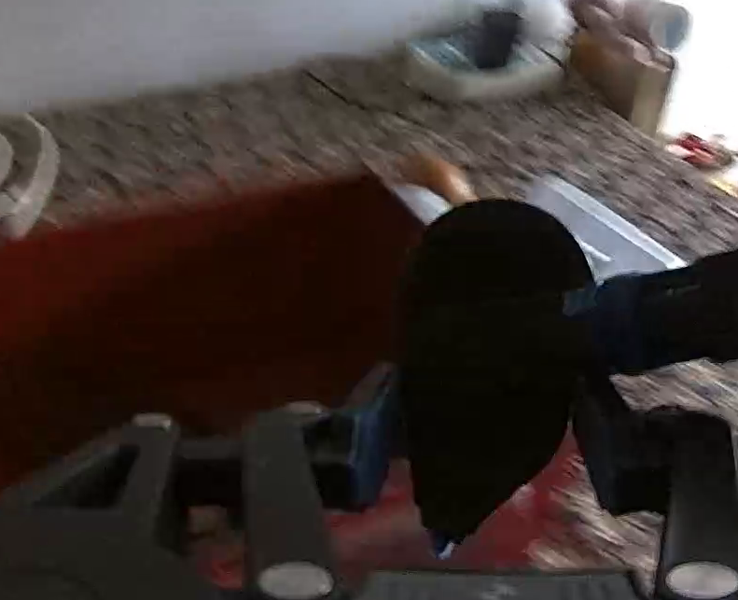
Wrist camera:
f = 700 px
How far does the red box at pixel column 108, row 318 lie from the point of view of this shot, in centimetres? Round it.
36 cm

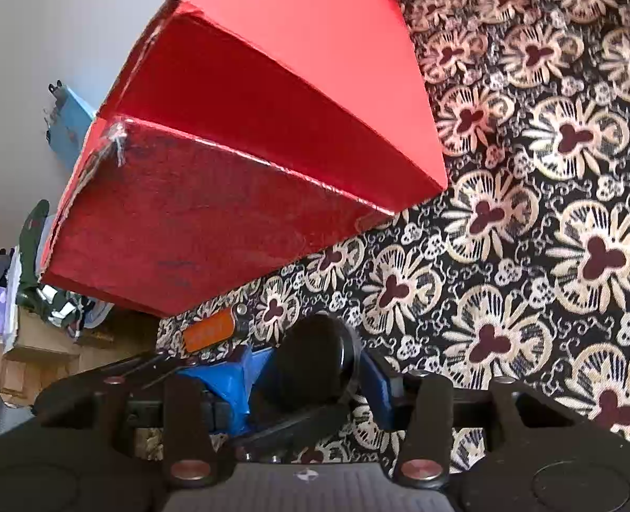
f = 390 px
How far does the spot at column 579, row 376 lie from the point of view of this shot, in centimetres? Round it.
10 cm

